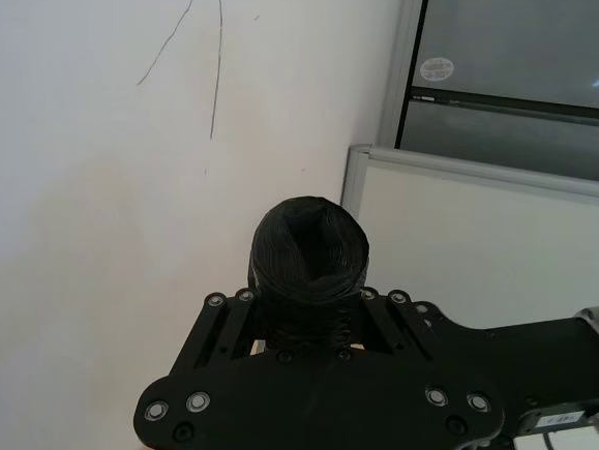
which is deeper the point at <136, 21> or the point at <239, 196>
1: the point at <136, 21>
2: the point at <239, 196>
2
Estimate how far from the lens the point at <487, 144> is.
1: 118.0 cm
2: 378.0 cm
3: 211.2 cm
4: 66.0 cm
1
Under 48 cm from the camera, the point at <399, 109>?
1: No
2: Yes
1
